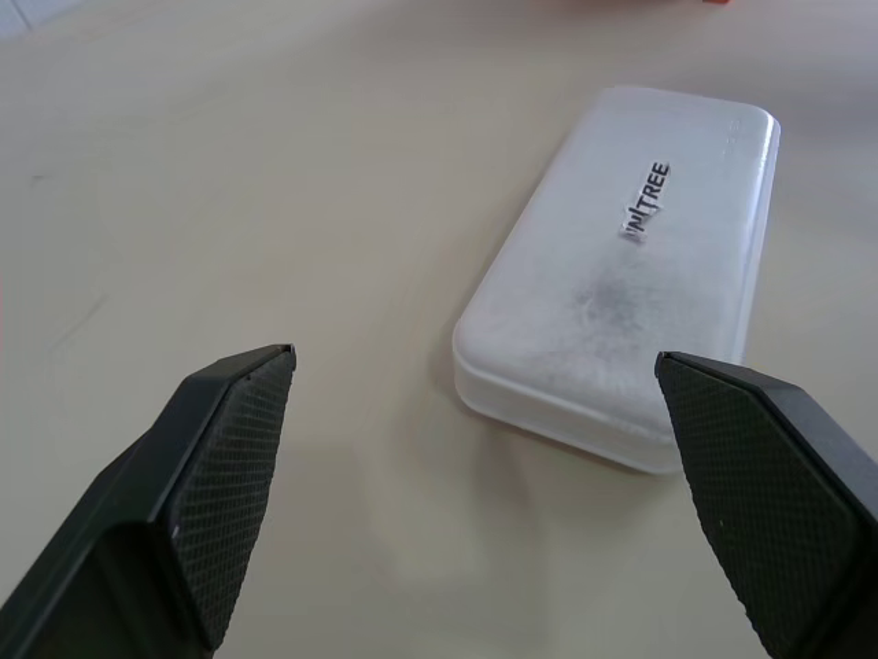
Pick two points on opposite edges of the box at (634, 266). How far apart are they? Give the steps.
Physical size ≈ 7.2 cm
Edge pixels: (516, 224), (751, 308)
Size in the image = sqrt((751 - 516)^2 + (308 - 224)^2) = 250 px
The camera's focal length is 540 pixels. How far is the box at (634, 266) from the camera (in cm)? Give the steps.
Depth = focal length * physical size / size in the image = 540 * 7.2 / 250 = 15.6 cm
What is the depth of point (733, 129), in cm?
20.2
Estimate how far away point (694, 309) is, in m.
0.148
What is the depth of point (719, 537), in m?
0.080
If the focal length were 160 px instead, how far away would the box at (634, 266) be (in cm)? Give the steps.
Depth = focal length * physical size / size in the image = 160 * 7.2 / 250 = 4.6 cm
